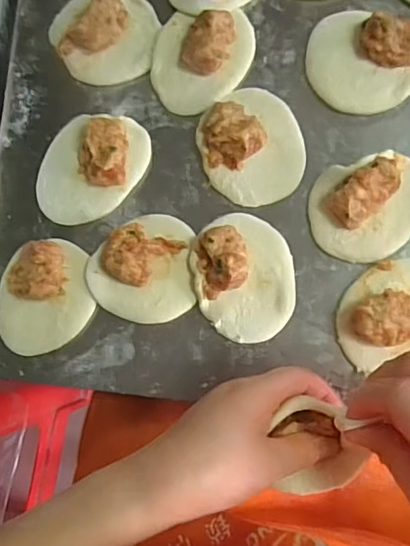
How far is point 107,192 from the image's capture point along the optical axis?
0.433 meters

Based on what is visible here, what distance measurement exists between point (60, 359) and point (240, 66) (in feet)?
0.943

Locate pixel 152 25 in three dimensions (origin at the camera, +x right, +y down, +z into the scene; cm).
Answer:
(-4.5, -20.9, 45.4)

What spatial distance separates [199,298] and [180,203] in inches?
3.30

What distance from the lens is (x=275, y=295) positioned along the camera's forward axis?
1.350 ft

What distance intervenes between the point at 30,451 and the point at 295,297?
72.5 centimetres

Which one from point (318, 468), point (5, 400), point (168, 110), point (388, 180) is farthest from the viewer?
point (5, 400)

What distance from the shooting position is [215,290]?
0.406 meters

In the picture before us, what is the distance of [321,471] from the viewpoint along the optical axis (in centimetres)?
33.2

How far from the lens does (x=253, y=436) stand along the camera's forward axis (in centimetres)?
29.7

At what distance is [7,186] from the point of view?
45.1cm

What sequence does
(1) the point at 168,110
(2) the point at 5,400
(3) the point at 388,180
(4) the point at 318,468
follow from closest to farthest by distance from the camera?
(4) the point at 318,468
(3) the point at 388,180
(1) the point at 168,110
(2) the point at 5,400

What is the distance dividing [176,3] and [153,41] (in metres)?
0.041

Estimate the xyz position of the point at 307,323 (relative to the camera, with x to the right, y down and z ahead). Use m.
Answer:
(0.081, 0.041, 0.415)

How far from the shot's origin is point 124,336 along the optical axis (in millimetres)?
420

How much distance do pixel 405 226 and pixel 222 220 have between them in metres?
0.143

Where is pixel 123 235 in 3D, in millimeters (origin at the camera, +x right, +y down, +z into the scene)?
(-64, -29, 407)

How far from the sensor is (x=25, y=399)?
900mm

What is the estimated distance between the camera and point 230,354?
415mm

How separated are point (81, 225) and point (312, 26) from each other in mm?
254

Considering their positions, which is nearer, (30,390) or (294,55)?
(294,55)

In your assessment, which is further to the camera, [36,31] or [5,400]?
[5,400]

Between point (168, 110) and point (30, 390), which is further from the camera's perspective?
point (30, 390)
